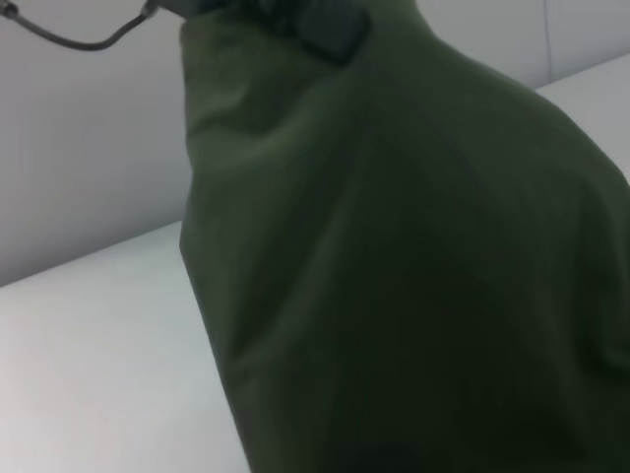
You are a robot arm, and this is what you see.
[request] Order pixel (73,153) and pixel (119,292) by distance to the camera: which is closest? Tell me briefly.
[reply] Pixel (119,292) is closer to the camera.
[request] Give an estimate of the distance between pixel (57,162) and pixel (73,153). Tell me briefly.
[reply] Roughly 1.8 centimetres.
[request] how far behind pixel (20,442), depth-wise, is pixel (49,316)? Tell me briefly.
[reply] Roughly 15.5 centimetres farther from the camera.
[request] Which one is less deep in the scene, pixel (207,454) or pixel (57,162)? Tell me briefly.
[reply] pixel (207,454)
[request] How far does pixel (594,127) lie from the point of view of this shot? Tell me briefly.
[reply] Depth: 62.9 centimetres.
